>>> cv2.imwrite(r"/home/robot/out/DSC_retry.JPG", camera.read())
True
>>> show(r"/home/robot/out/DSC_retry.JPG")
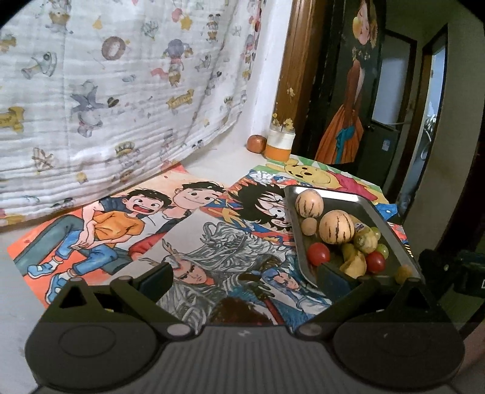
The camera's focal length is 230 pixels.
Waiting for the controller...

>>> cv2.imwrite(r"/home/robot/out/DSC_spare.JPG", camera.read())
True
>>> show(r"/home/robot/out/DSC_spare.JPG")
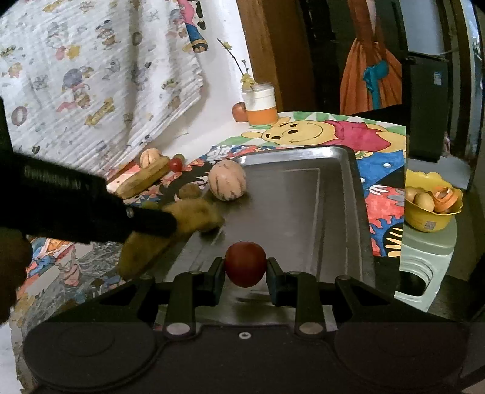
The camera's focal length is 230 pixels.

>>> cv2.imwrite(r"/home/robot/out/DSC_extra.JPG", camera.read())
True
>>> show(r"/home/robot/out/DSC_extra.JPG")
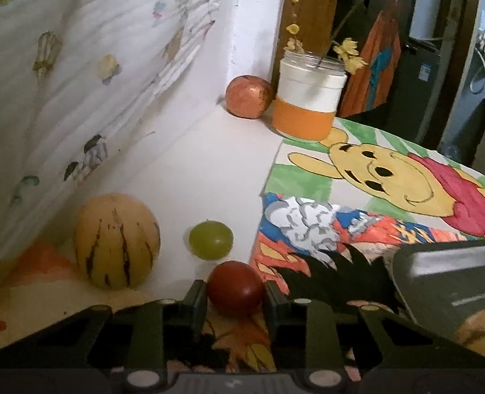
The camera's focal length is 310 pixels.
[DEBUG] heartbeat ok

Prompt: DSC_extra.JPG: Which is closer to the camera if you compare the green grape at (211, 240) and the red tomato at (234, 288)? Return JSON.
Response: {"estimate": "red tomato"}

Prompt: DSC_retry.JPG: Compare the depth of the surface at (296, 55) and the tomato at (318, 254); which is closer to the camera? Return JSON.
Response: {"estimate": "tomato at (318, 254)"}

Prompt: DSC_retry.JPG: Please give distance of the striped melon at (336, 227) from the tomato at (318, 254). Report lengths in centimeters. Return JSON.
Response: {"estimate_cm": 5.5}

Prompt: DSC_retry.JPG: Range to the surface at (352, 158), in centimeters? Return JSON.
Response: {"estimate_cm": 136.3}

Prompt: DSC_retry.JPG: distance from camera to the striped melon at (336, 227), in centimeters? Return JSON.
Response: {"estimate_cm": 29.4}

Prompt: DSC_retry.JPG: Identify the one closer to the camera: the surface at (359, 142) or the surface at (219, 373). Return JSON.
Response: {"estimate": "surface at (219, 373)"}

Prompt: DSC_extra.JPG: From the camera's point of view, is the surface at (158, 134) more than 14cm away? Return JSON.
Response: {"estimate": true}

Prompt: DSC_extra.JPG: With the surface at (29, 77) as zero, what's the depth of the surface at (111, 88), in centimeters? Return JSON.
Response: {"estimate_cm": 6.8}

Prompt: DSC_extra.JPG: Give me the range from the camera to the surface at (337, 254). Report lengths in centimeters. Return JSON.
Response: {"estimate_cm": 21.8}

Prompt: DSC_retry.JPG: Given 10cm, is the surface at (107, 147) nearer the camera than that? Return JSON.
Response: {"estimate": false}

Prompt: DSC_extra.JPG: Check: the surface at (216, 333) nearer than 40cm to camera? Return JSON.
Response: {"estimate": true}

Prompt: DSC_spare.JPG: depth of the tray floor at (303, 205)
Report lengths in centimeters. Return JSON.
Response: {"estimate_cm": 25.0}

